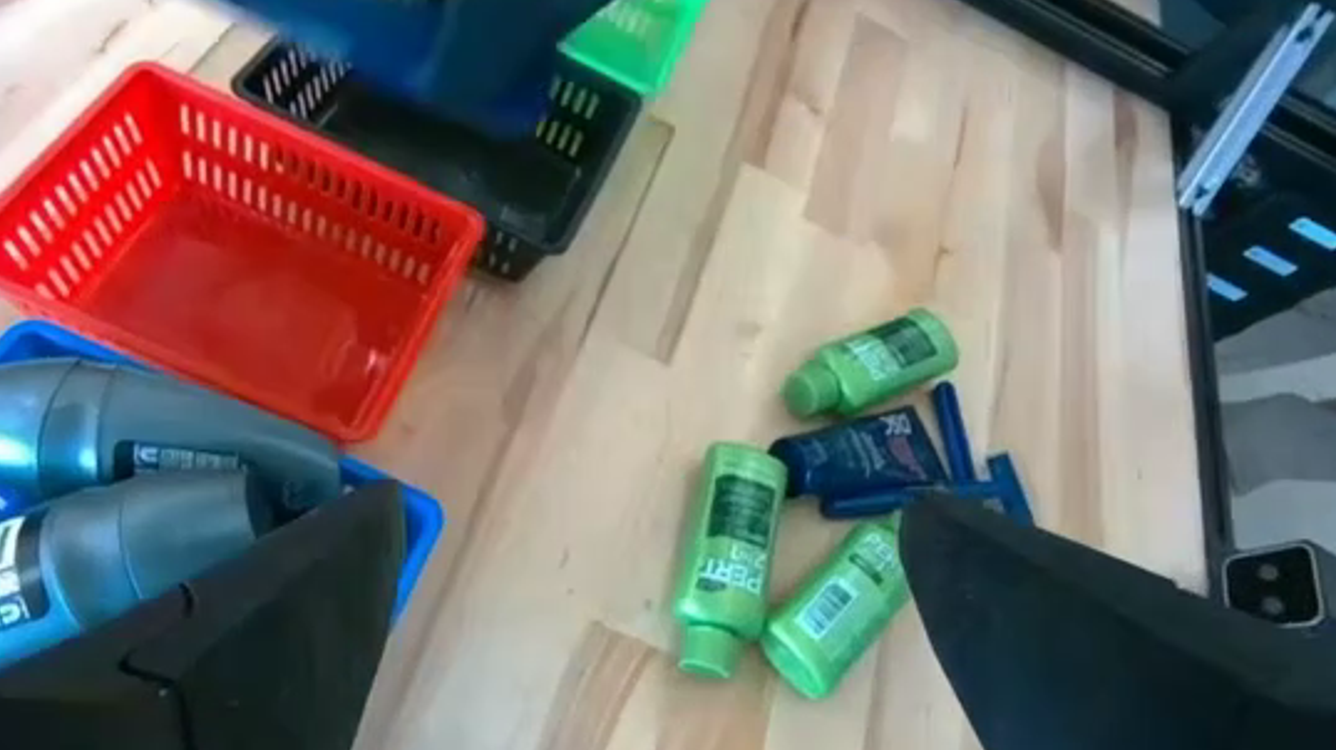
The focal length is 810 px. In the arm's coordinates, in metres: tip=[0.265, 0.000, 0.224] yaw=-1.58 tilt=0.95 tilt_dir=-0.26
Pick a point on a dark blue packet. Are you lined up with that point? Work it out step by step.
Dark blue packet: at (872, 450)
Where the gripper would land if it went straight down: (419, 739)
Offset right in the image ≈ 0.193 m
Offset up in the image ≈ 0.128 m
Image right, in the arm's axes = (cos(yaw), sin(yaw)) = (cos(-1.58), sin(-1.58)) = (-0.009, -1.000)
Image up, in the arm's axes = (-sin(yaw), cos(yaw)) = (1.000, -0.009)
Move = offset right · image right + offset up · image up = 0.193 · (-0.009, -1.000) + 0.128 · (1.000, -0.009) = (0.126, -0.194) m
Target = tip + move = (0.265, 0.000) + (0.126, -0.194) = (0.391, -0.194) m
Distance to move = √(0.126² + (-0.194)²) = 0.231 m
Lined up (within 0.02 m)? 0.231 ≥ 0.02, so no
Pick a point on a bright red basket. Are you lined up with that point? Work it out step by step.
Bright red basket: at (219, 259)
Where the gripper would land if it went straight down: (419, 739)
Offset right in the image ≈ -0.106 m
Offset up in the image ≈ 0.183 m
Image right, in the arm's axes = (cos(yaw), sin(yaw)) = (cos(-1.58), sin(-1.58)) = (-0.009, -1.000)
Image up, in the arm's axes = (-sin(yaw), cos(yaw)) = (1.000, -0.009)
Move = offset right · image right + offset up · image up = -0.106 · (-0.009, -1.000) + 0.183 · (1.000, -0.009) = (0.184, 0.104) m
Target = tip + move = (0.265, 0.000) + (0.184, 0.104) = (0.449, 0.104) m
Distance to move = √(0.184² + 0.104²) = 0.211 m
Lined up (within 0.02 m)? 0.211 ≥ 0.02, so no
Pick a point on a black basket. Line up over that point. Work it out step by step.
Black basket: at (525, 172)
Where the gripper would land if it went straight down: (419, 739)
Offset right in the image ≈ 0.023 m
Offset up in the image ≈ 0.262 m
Image right, in the arm's axes = (cos(yaw), sin(yaw)) = (cos(-1.58), sin(-1.58)) = (-0.009, -1.000)
Image up, in the arm's axes = (-sin(yaw), cos(yaw)) = (1.000, -0.009)
Move = offset right · image right + offset up · image up = 0.023 · (-0.009, -1.000) + 0.262 · (1.000, -0.009) = (0.262, -0.025) m
Target = tip + move = (0.265, 0.000) + (0.262, -0.025) = (0.527, -0.025) m
Distance to move = √(0.262² + (-0.025)²) = 0.263 m
Lined up already (within 0.02 m)? 0.263 ≥ 0.02, so no
